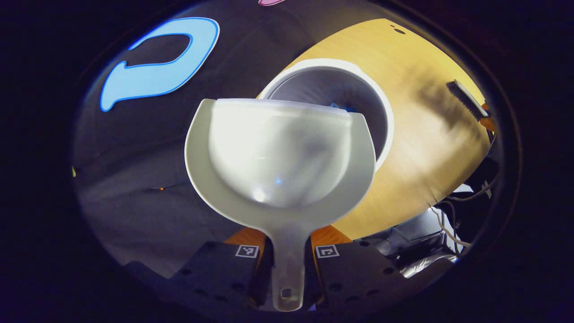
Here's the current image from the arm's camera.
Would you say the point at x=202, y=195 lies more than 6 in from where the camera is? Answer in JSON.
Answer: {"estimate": false}
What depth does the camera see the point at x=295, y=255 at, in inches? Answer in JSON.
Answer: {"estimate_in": 3.6}
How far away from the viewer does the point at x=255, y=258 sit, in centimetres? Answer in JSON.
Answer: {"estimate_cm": 6.4}
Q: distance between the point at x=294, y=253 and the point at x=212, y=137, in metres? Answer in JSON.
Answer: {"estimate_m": 0.144}
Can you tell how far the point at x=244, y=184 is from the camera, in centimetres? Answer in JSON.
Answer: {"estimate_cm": 13.8}
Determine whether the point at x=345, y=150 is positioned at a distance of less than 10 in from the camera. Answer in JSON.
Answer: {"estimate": true}
